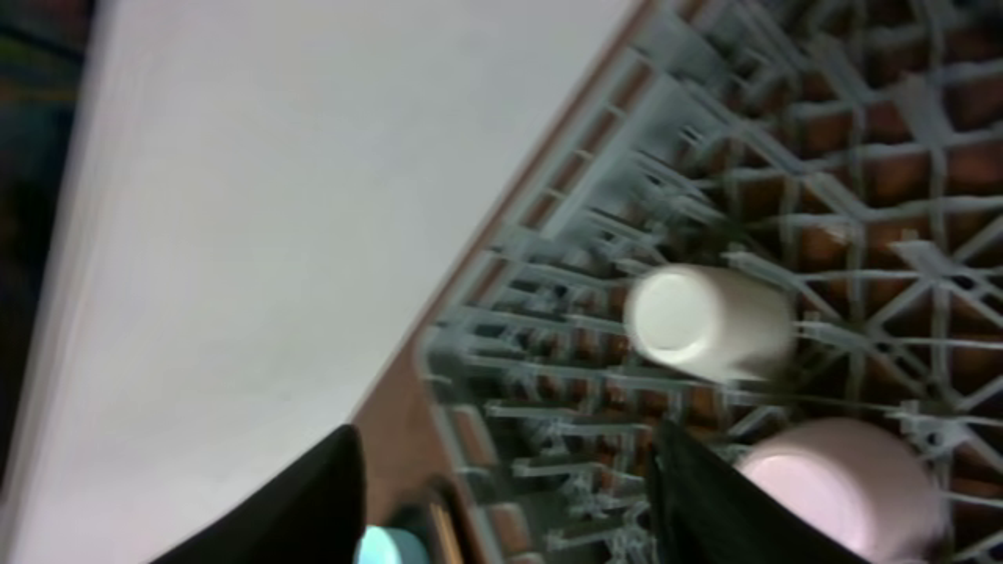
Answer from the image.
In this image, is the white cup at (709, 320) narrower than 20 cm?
Yes
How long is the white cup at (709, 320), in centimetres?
10.8
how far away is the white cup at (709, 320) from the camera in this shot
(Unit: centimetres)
28.1
